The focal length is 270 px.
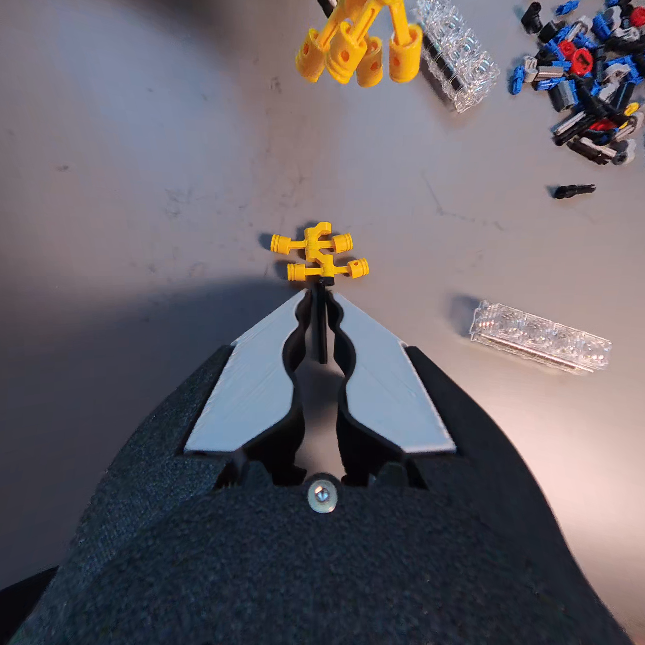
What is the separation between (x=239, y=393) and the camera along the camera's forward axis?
3.07 inches

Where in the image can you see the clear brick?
(539, 340)

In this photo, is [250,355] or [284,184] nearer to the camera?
[250,355]

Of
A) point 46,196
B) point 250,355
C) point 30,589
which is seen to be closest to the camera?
point 250,355

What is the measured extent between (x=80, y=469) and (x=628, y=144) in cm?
36.8

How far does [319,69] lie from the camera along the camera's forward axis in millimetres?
94

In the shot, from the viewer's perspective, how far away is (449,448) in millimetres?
64

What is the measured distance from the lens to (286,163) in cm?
16.2

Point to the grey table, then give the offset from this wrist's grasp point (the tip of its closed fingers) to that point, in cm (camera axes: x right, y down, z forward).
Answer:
(139, 174), offset (-10.5, -7.1, 0.3)

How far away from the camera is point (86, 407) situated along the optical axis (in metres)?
0.14

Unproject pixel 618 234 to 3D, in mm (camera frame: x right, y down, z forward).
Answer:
(187, -55, 171)

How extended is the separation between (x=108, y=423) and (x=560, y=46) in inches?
14.08

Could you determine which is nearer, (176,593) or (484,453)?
(176,593)

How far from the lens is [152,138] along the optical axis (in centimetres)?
15.8

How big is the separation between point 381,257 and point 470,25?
0.17m

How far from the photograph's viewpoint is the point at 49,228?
150 mm

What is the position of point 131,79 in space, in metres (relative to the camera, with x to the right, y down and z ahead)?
(-0.114, -0.145, 0.161)

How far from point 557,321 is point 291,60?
22.9 centimetres

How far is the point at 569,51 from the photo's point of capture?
17.9 cm
